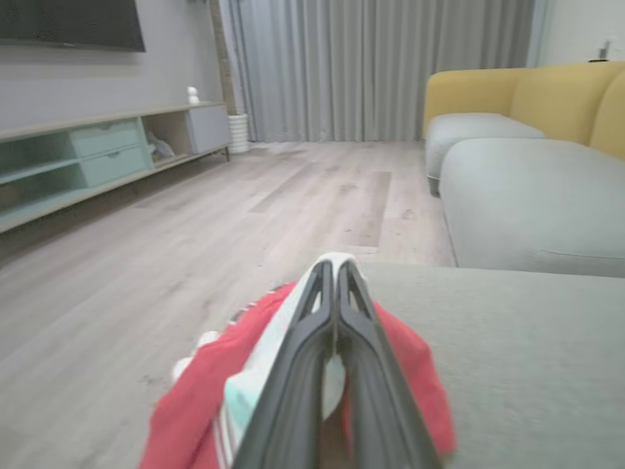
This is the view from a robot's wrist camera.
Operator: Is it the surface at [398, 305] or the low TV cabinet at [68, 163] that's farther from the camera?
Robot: The low TV cabinet at [68, 163].
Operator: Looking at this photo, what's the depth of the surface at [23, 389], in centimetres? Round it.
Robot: 75 cm.
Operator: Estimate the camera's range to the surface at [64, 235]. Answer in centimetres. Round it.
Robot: 164 cm.
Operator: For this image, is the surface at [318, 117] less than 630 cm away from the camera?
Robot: Yes.
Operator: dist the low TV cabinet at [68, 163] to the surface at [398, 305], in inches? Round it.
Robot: 73 in.
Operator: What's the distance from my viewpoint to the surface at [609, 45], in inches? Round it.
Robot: 64 in.
